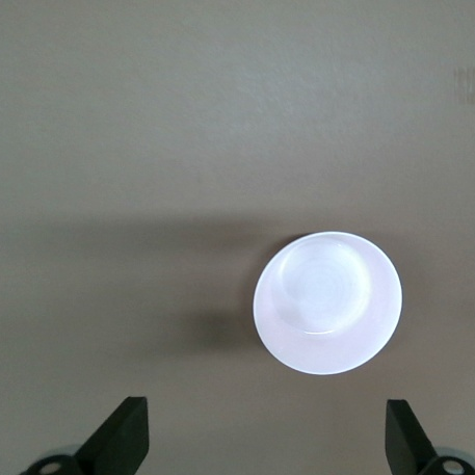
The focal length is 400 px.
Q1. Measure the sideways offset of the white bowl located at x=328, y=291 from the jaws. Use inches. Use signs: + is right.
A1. +1.6

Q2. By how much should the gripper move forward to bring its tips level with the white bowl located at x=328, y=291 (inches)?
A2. 8.0

